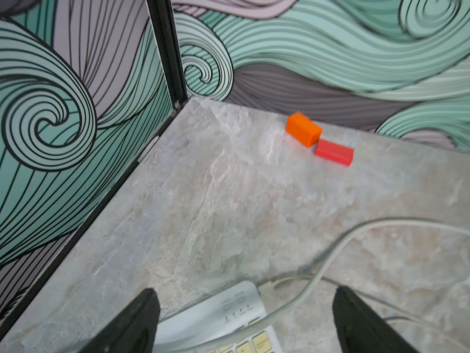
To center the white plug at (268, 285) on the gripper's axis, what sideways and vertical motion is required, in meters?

right by 0.027 m and down by 0.116 m

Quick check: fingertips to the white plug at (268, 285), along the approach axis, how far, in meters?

0.094 m

